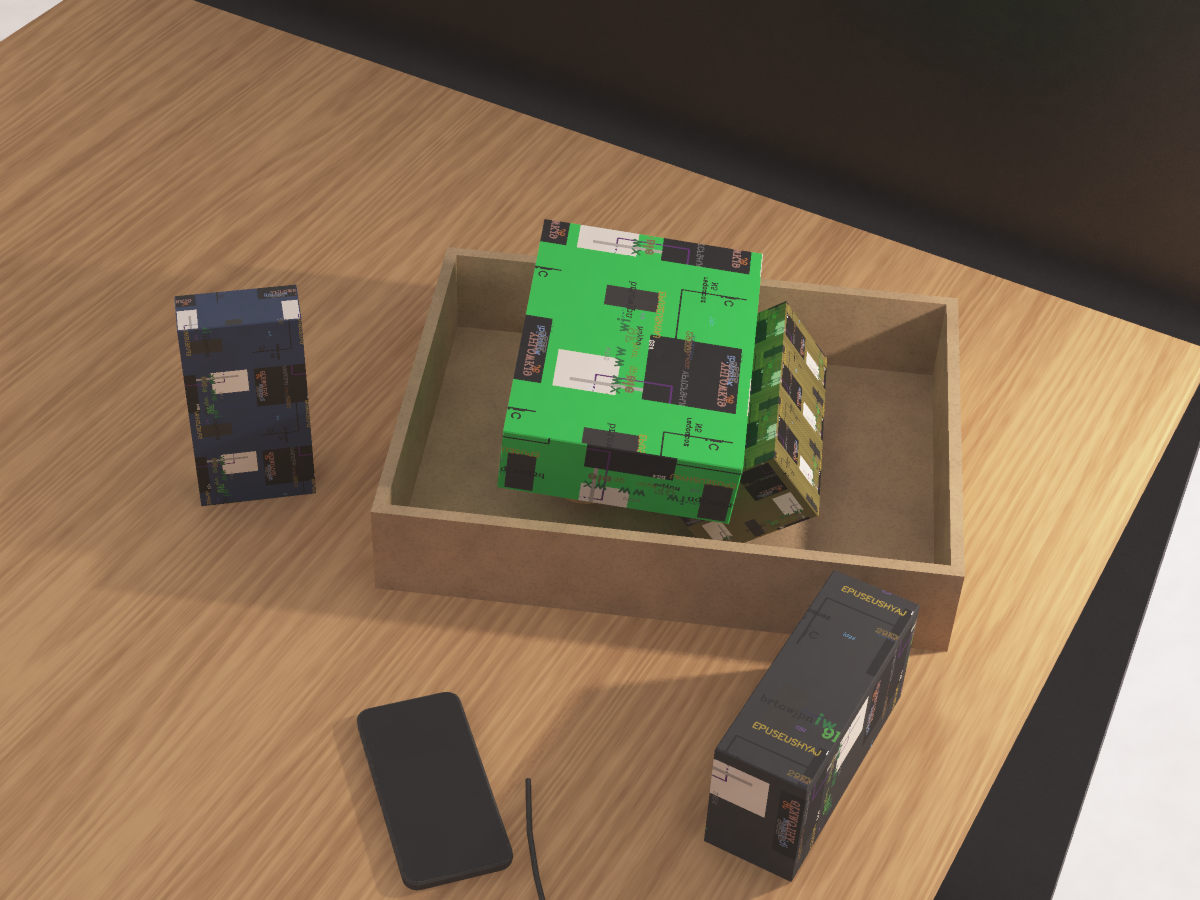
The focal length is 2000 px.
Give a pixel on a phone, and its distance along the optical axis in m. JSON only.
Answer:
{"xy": [433, 791], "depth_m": 1.262}

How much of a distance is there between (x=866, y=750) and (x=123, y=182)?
854mm

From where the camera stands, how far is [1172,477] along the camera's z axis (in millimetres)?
1773

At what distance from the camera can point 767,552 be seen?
4.379 ft

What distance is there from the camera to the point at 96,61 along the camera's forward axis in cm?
188.5

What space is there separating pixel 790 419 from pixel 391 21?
0.717m

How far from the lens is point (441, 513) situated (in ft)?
4.431

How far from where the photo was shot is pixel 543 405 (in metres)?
1.357

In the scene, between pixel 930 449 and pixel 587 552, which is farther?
pixel 930 449

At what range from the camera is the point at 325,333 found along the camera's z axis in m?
1.603

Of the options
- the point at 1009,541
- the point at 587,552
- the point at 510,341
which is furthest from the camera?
the point at 510,341

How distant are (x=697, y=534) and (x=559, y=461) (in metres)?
0.126

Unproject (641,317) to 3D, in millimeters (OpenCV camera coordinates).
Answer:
(29, -94, 1418)

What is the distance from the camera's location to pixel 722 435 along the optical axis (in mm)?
1357

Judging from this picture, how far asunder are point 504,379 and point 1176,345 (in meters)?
0.551

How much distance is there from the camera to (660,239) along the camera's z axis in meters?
1.469

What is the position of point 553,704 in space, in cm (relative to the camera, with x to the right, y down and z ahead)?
(-3.1, 16.9, 132.8)
